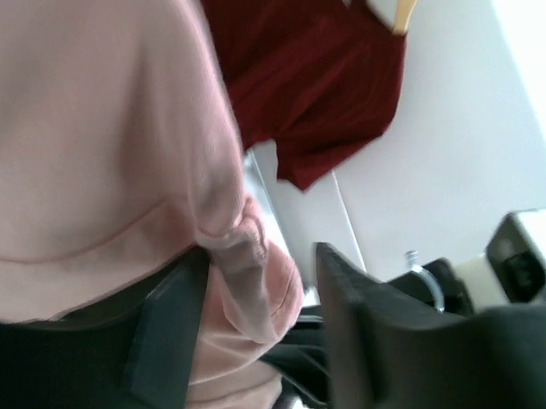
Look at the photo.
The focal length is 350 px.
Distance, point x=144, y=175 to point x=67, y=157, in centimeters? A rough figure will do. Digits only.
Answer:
3
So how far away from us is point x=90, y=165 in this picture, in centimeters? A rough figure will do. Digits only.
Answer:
15
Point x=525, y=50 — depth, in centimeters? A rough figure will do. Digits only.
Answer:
59
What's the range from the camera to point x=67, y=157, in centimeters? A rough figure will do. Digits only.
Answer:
14
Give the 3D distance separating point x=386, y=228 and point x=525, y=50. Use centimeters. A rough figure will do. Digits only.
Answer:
40
